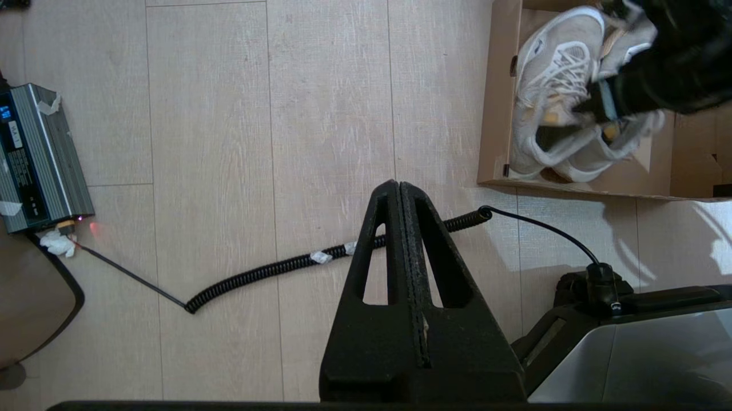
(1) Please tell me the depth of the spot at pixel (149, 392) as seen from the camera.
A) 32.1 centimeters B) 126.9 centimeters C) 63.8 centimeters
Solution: C
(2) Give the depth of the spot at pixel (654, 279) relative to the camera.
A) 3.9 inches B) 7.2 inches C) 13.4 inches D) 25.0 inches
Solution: D
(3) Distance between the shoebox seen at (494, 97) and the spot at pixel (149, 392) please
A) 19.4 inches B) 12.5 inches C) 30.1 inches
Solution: C
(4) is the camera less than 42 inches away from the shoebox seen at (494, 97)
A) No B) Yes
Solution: B
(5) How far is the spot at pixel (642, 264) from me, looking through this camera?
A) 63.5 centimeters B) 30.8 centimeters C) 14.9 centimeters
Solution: A
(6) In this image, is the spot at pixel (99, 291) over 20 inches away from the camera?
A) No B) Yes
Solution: B
